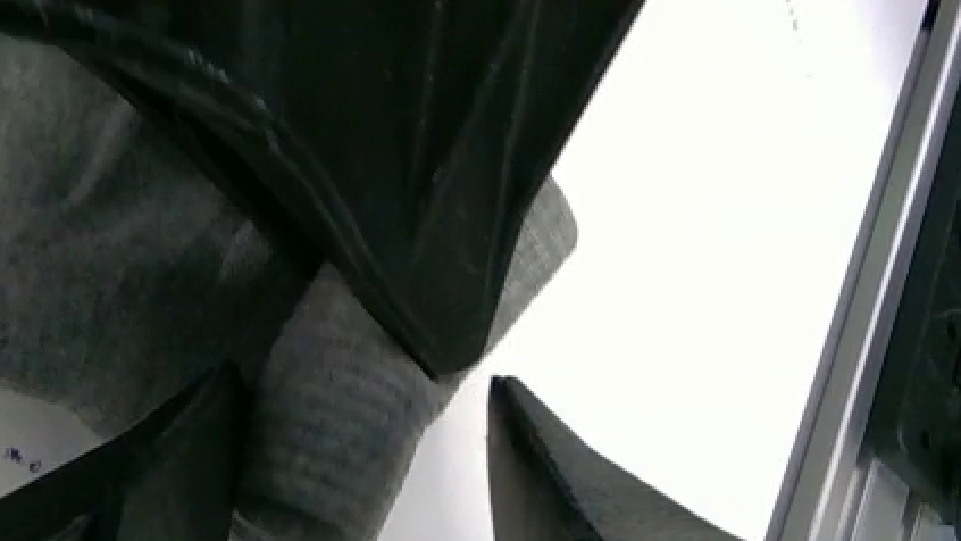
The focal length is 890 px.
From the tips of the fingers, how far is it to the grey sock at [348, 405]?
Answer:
About 6mm
